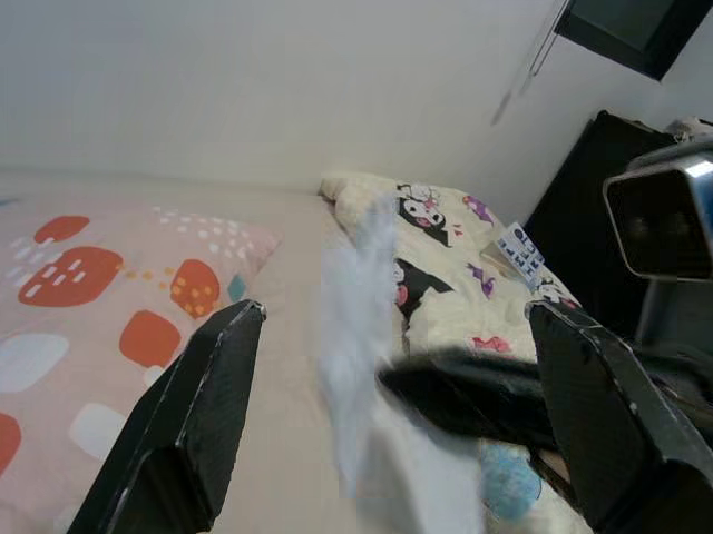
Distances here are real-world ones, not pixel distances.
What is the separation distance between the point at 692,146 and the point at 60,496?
41.3cm

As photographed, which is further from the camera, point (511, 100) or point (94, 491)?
point (511, 100)

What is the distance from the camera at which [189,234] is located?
56.1 cm

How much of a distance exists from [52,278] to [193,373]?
17.86 inches

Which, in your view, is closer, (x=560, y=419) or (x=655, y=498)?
(x=655, y=498)

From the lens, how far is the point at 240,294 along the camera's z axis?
0.584 m

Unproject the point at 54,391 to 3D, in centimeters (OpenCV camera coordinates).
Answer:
(-24.2, 9.9, 35.1)

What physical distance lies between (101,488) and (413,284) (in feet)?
2.735

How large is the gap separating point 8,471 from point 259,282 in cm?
48.1

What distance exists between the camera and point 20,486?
0.303 metres

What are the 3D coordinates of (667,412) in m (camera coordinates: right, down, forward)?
(0.048, 0.023, 0.069)

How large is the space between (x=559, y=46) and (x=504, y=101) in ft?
0.719

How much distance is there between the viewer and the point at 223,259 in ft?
1.875

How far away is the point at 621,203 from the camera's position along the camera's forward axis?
15.4cm

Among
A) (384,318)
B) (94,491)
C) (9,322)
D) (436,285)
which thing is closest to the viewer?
(94,491)

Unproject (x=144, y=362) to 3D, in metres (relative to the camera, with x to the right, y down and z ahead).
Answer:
(-0.201, 0.089, 0.414)

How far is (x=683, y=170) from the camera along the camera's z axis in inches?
5.73

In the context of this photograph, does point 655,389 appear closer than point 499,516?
Yes

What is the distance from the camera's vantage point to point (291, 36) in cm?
89.4

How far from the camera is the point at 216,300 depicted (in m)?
0.530

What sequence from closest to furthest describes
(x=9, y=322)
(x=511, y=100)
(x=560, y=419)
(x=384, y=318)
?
1. (x=560, y=419)
2. (x=384, y=318)
3. (x=9, y=322)
4. (x=511, y=100)

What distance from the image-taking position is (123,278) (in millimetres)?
463

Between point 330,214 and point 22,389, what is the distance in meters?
0.809
